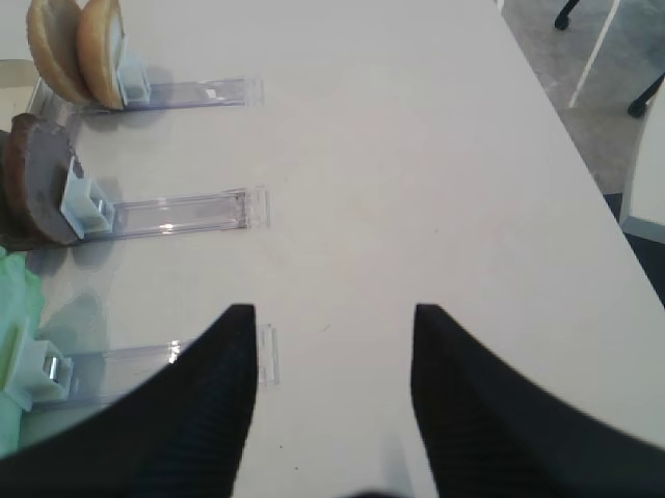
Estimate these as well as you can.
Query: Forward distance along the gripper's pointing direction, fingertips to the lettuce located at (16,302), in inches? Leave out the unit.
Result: 6.0
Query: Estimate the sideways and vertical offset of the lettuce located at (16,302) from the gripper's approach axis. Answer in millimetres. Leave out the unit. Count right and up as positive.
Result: (-180, -75)
